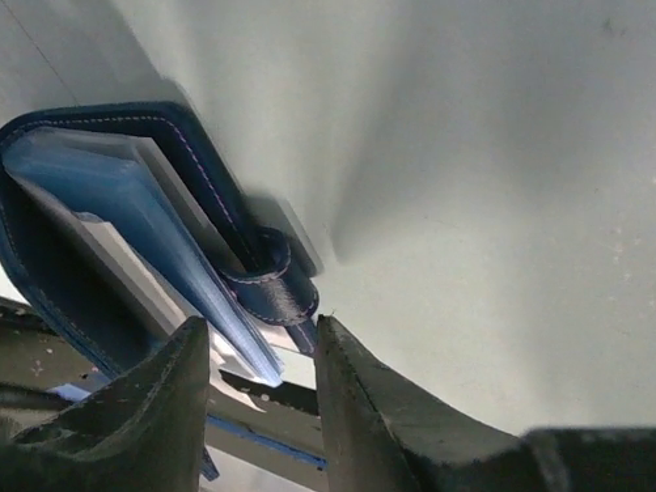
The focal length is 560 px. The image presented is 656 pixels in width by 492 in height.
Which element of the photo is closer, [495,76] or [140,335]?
[495,76]

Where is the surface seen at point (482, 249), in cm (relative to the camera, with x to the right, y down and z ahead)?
(3.2, 0.1, 12.2)

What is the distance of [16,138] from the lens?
15.1 centimetres

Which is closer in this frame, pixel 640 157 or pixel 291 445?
pixel 640 157

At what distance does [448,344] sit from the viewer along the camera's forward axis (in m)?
0.16

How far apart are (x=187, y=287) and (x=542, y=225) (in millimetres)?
91

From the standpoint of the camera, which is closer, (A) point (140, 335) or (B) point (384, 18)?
(B) point (384, 18)

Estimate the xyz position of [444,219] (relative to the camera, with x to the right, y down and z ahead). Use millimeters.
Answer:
(24, -5, 120)

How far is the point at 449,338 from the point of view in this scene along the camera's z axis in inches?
6.08

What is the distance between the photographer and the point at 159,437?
0.238ft

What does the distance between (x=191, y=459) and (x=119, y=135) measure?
8.0 cm

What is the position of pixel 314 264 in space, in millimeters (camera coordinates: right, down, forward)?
(-4, 5, 155)

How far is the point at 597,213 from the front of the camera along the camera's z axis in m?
0.10

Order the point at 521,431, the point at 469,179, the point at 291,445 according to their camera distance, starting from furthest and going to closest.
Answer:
the point at 291,445
the point at 521,431
the point at 469,179

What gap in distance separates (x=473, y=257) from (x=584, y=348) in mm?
34

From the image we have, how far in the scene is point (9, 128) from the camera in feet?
0.49

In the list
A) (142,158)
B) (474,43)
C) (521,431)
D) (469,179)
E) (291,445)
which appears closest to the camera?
(474,43)

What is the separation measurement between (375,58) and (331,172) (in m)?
0.03

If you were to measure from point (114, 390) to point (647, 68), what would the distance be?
0.299 ft

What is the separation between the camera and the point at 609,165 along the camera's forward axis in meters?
0.10

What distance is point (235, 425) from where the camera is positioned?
1.054 feet

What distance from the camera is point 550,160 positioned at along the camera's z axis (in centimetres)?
9.8

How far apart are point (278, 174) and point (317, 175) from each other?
1.1 cm
